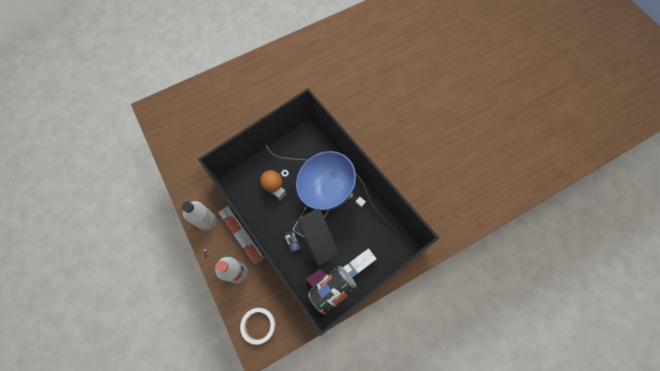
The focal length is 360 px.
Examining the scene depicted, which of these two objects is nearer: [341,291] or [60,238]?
[341,291]

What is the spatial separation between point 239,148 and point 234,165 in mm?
93

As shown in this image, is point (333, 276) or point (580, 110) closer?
point (333, 276)

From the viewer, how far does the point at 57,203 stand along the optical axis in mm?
1877

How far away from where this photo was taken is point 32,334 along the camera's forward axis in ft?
5.456

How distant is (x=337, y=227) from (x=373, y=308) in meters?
0.730

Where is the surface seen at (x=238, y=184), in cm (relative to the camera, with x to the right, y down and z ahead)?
(-30.6, -0.4, 119.6)

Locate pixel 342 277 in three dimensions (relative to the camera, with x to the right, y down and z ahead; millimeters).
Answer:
(32, 231, 895)

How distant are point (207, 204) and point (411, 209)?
2.148ft

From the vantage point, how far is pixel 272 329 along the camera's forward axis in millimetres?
1024

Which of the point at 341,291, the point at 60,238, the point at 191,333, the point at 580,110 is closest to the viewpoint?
the point at 341,291

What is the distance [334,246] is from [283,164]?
1.167ft

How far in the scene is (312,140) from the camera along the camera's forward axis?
1249 millimetres

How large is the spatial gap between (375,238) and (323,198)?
0.212 meters

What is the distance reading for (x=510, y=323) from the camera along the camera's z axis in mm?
1664

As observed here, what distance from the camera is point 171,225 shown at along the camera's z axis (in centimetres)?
183.2

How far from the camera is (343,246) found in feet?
3.684

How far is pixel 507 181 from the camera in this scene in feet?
3.922

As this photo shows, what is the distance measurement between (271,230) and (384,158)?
451 mm

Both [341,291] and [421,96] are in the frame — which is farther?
[421,96]

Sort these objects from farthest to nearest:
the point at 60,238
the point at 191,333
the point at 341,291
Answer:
the point at 60,238
the point at 191,333
the point at 341,291

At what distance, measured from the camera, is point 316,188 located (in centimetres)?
110.6

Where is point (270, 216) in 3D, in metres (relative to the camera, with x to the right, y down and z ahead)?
(-0.192, 0.101, 1.157)
